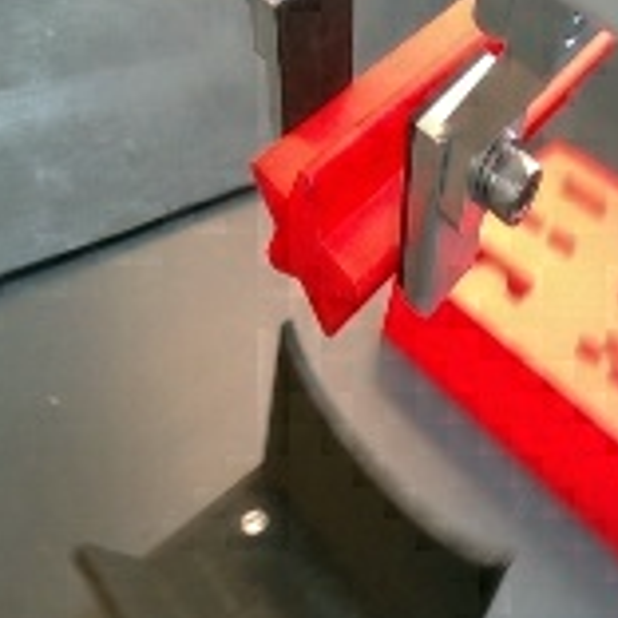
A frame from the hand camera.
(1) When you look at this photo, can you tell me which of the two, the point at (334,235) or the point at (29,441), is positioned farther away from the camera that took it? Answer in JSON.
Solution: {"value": "point at (29,441)"}
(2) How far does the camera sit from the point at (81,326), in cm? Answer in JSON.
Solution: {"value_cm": 35.9}
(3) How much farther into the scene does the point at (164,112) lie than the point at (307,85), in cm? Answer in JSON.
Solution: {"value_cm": 30.3}
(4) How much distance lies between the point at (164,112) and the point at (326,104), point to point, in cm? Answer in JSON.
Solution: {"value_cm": 32.3}
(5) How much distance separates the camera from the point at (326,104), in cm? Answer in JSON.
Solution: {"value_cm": 14.0}
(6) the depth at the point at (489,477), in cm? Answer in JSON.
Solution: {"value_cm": 34.2}
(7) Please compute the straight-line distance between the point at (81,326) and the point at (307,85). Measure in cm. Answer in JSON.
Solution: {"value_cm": 26.2}
